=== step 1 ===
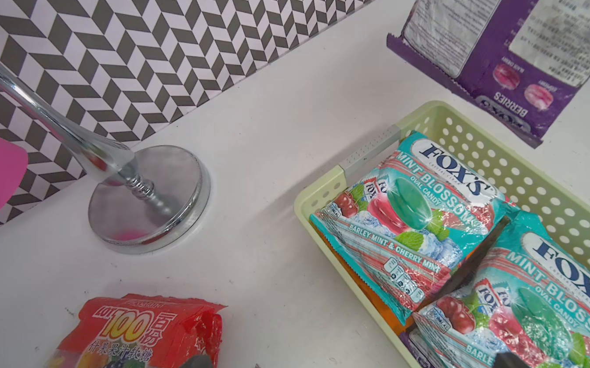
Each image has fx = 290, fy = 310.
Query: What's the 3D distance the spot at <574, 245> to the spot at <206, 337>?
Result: 382mm
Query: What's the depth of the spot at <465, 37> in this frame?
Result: 217mm
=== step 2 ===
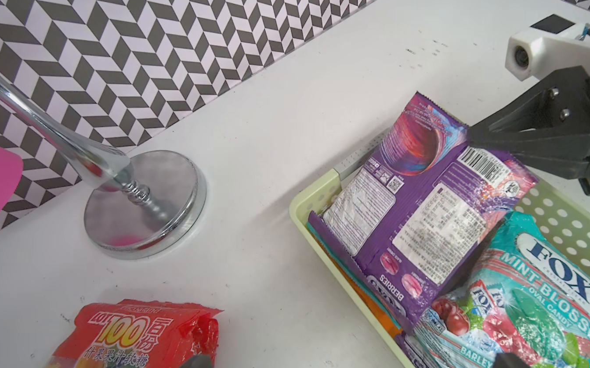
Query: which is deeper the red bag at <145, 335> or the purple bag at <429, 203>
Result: the red bag
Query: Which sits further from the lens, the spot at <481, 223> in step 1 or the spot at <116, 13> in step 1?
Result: the spot at <116, 13> in step 1
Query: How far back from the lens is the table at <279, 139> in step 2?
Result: 470mm
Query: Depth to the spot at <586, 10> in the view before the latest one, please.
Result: 163mm
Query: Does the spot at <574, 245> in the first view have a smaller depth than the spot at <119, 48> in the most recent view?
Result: yes
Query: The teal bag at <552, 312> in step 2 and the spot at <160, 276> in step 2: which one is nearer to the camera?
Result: the teal bag at <552, 312> in step 2
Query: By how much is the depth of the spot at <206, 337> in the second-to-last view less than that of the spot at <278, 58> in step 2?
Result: 289mm
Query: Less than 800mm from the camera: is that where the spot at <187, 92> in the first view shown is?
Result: yes
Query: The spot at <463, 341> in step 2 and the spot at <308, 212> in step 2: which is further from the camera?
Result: the spot at <308, 212> in step 2
